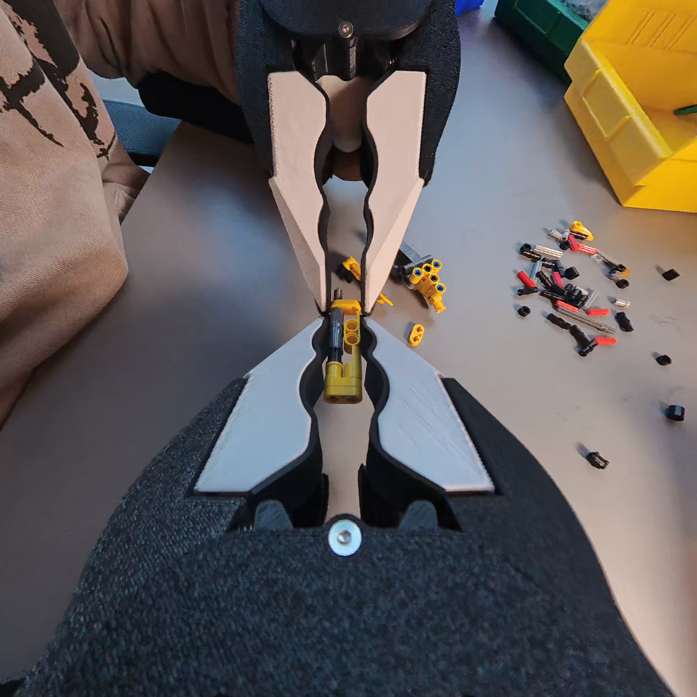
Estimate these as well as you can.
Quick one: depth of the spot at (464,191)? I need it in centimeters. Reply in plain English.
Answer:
Maybe 27.1 cm.
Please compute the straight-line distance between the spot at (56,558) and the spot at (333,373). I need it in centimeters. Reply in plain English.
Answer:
Roughly 15.5 cm in a straight line.
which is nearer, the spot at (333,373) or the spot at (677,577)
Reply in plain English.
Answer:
The spot at (333,373), I think.
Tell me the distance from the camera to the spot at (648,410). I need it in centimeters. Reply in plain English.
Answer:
Approximately 19.9 cm.
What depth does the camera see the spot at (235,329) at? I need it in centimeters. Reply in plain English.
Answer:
It's 19.0 cm away.
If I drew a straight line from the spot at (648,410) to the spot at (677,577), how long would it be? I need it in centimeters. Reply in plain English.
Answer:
About 9.4 cm apart.
